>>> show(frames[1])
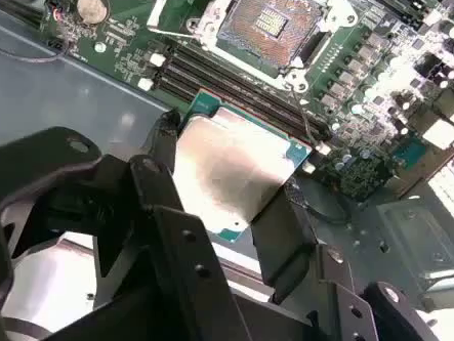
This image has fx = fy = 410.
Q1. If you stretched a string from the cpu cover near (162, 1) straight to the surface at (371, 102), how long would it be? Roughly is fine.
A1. Around 18cm.

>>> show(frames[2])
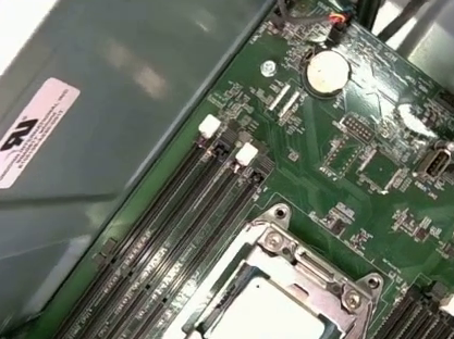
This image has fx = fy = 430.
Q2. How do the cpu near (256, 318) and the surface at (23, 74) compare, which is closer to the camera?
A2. The surface at (23, 74), I think.

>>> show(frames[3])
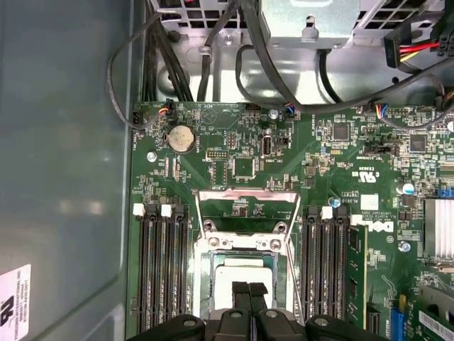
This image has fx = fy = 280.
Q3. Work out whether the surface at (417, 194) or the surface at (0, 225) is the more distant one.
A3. The surface at (417, 194) sits farther back.

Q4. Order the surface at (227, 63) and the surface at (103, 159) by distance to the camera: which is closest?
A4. The surface at (103, 159) is nearer the lens.

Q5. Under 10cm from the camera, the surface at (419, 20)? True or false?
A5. false

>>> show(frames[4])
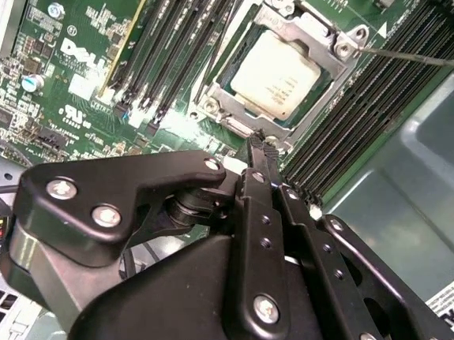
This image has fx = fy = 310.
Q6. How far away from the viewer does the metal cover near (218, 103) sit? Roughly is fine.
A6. 19cm, roughly.

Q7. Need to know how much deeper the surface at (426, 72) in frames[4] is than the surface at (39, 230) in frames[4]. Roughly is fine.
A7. By about 12cm.

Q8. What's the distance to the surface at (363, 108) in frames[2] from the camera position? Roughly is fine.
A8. Roughly 20cm from the viewpoint.

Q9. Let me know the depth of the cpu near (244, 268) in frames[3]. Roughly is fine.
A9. Somewhere near 21cm.

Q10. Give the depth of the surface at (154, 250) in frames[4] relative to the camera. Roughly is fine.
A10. Approximately 27cm.

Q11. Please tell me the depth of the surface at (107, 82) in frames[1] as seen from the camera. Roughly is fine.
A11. Somewhere near 30cm.

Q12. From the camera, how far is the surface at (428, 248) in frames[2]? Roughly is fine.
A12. About 20cm from the camera.

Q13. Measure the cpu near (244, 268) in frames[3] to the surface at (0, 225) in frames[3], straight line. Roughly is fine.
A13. Straight line: 15cm.

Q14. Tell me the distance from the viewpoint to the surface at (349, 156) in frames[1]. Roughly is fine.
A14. Its depth is about 34cm.

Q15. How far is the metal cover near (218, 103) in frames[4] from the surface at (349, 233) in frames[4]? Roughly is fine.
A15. Just about 11cm.

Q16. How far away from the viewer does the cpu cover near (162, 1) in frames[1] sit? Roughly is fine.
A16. 23cm.

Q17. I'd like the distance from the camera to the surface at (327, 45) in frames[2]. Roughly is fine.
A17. It's about 21cm away.

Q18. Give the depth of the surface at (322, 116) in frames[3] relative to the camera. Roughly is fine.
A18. The surface at (322, 116) in frames[3] sits about 22cm away.

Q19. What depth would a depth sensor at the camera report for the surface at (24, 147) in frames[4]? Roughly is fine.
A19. Estimated at 21cm.

